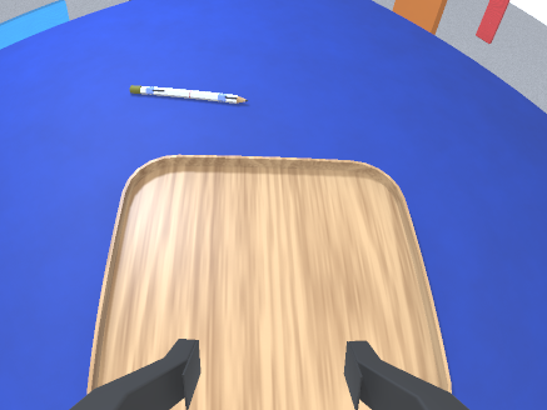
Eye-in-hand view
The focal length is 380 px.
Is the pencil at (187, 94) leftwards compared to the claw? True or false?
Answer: True.
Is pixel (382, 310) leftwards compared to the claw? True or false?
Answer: False.
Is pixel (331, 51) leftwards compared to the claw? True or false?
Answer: False.
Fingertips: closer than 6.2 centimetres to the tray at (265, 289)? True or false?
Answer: False.
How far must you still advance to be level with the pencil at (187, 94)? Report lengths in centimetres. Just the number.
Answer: 24.9
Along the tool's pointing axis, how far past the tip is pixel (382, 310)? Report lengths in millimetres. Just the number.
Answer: 104
